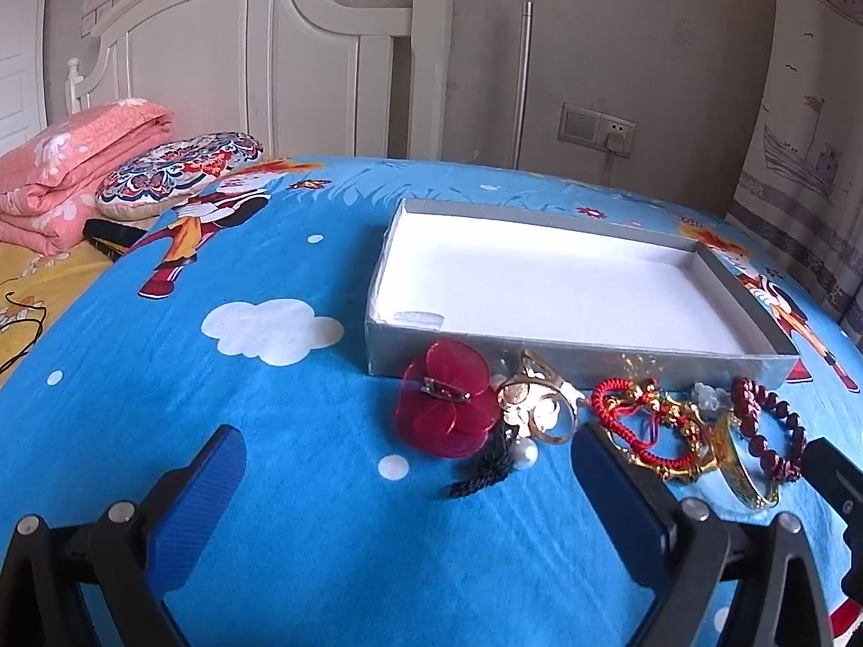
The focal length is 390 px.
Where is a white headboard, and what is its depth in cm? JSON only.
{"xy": [258, 39], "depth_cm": 75.9}
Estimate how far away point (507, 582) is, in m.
0.114
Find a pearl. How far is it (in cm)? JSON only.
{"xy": [525, 453], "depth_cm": 15.0}
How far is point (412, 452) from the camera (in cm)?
16.0
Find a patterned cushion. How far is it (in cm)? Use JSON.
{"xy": [181, 173], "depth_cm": 57.3}
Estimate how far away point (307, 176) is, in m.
0.436
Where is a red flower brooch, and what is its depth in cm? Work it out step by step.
Position in the image: (446, 402)
Edges: (400, 389), (501, 410)
Size in the image = √((501 − 400)² + (410 − 389)²) = 103 px
Actual size ≈ 4.3 cm
Depth = focal length × actual size / size in the image = 390 × 4.3 / 103 = 16.3 cm
